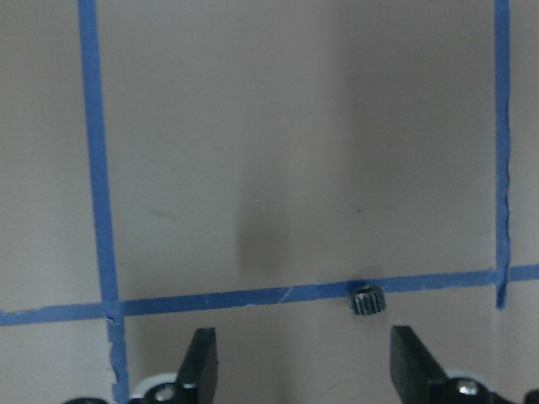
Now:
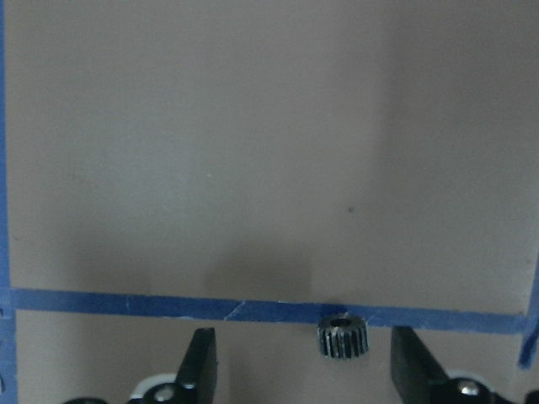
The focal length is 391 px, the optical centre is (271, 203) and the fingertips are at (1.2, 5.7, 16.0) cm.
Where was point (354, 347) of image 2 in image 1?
[377, 305]
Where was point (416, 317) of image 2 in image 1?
[417, 282]
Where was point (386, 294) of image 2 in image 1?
[393, 267]
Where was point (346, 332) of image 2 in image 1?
[370, 295]
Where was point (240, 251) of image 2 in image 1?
[283, 250]
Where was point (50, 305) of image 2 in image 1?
[150, 309]
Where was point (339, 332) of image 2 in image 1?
[365, 296]
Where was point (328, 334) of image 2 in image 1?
[357, 298]
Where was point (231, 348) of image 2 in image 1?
[284, 323]
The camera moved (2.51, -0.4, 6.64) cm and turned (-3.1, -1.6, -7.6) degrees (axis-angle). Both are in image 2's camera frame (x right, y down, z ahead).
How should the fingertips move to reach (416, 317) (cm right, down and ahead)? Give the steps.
In image 1: (417, 282)
Lens distortion: small
Without the rotation = (417, 282) rotated by (3.1, 1.6, 7.6) degrees = (418, 280)
Disparity in y = 280 - 317 = -37 px
Pixels from centre = 280 - 203 = 77 px
Depth = (focal length * move down - pixels from centre * move ahead) / disparity = (391 * (-0.4) - 77 * 6.64) / (-37) = (-156.4 - 511.28) / (-37) = -667.68 / (-37) = 18.0 cm
Right of the camera = (x - centre x) * depth / focal length = (416 - 271) * 18.0 / 391 = 6.7 cm
Down from the camera = (y - centre y) * depth / focal length = (317 - 203) * 18.0 / 391 = 5.2 cm
From the fingertips = (right, down, depth) - fingertips = (6.7, 5.2, 18.0) - (1.2, 5.7, 16.0) = (5.5, -0.5, 2.0) cm
Between the fingers? no
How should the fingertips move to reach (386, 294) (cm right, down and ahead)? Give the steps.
In image 1: (393, 267)
Lens distortion: small
Without the rotation = (393, 267) rotated by (3.1, 1.6, 7.6) degrees = (396, 262)
Disparity in y = 262 - 294 = -32 px
Pixels from centre = 262 - 203 = 59 px
Depth = (focal length * move down - pixels from centre * move ahead) / disparity = (391 * (-0.4) - 59 * 6.64) / (-32) = (-156.4 - 391.76) / (-32) = -548.16 / (-32) = 17.1 cm
Right of the camera = (x - centre x) * depth / focal length = (386 - 271) * 17.1 / 391 = 5.0 cm
Down from the camera = (y - centre y) * depth / focal length = (294 - 203) * 17.1 / 391 = 4.0 cm
From the fingertips = (right, down, depth) - fingertips = (5.0, 4.0, 17.1) - (1.2, 5.7, 16.0) = (3.8, -1.7, 1.1) cm
Between the fingers? maybe
